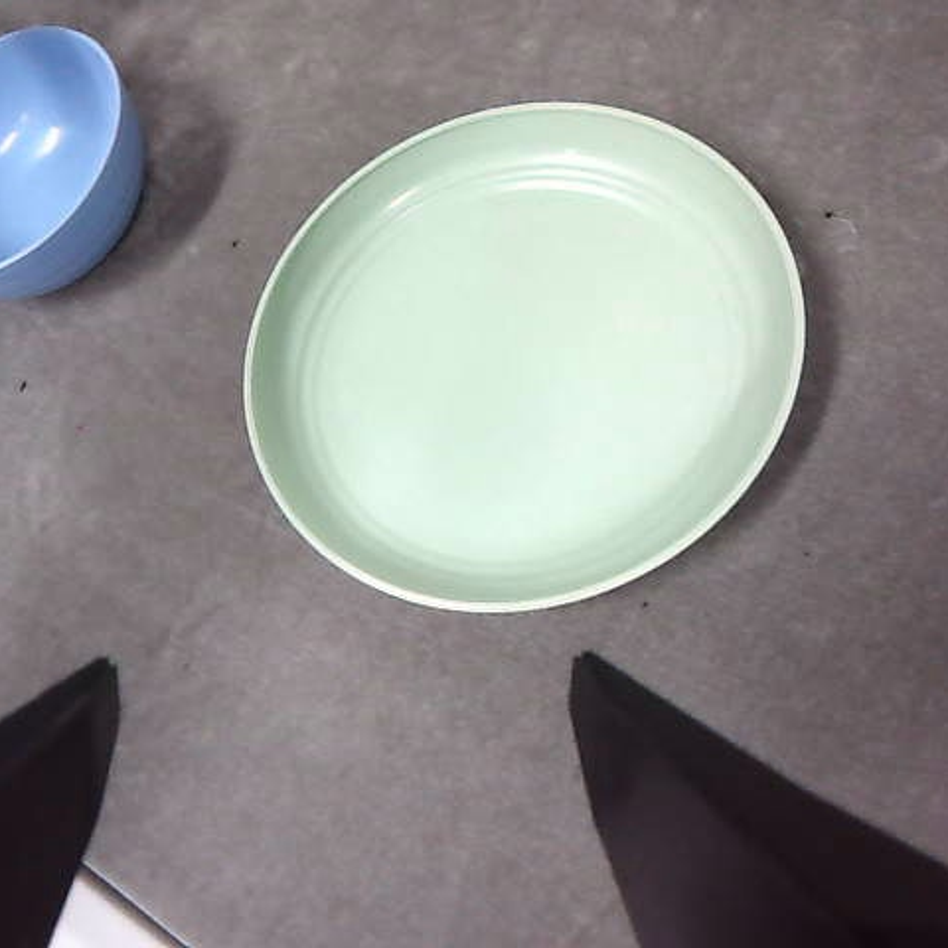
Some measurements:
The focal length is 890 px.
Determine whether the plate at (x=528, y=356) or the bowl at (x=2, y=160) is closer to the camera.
plate
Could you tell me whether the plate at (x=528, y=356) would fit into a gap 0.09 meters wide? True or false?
False
